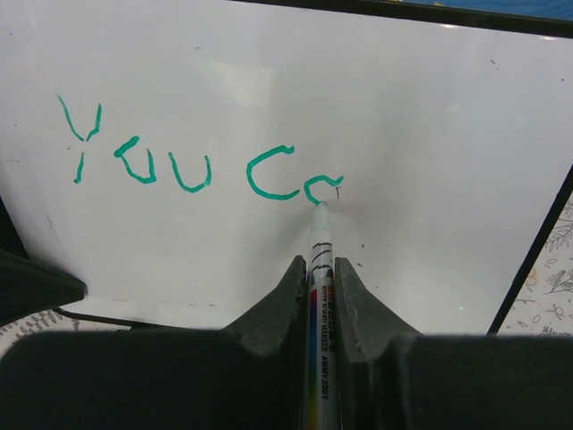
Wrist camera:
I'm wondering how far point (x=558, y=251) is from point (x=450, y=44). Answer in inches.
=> about 9.5 inches
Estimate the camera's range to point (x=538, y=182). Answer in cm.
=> about 16.4 centimeters
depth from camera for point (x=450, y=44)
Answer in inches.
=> about 5.5 inches
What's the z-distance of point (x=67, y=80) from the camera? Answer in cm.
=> about 18.1 centimeters
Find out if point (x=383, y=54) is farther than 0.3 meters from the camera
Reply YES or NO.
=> NO
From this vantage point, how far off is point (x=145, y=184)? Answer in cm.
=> about 20.7 centimeters
